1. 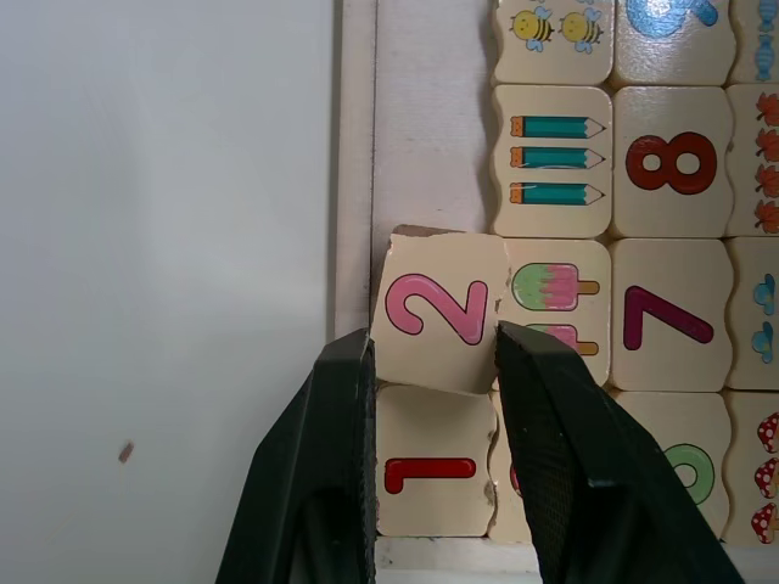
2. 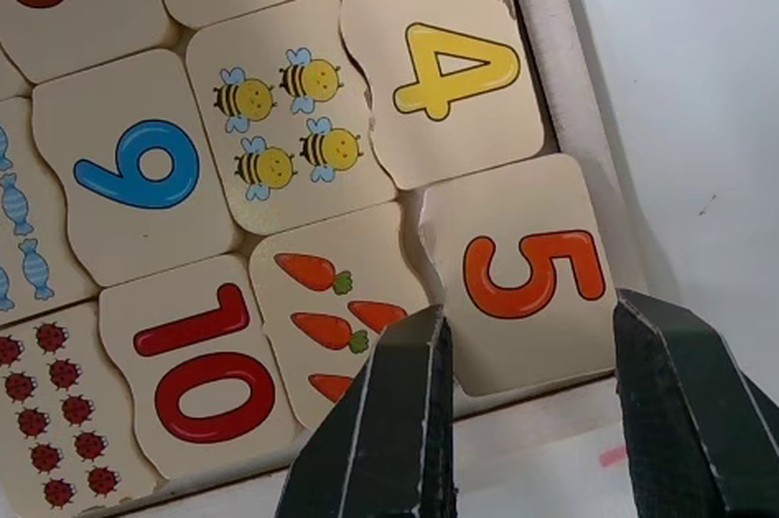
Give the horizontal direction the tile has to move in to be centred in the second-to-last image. Left
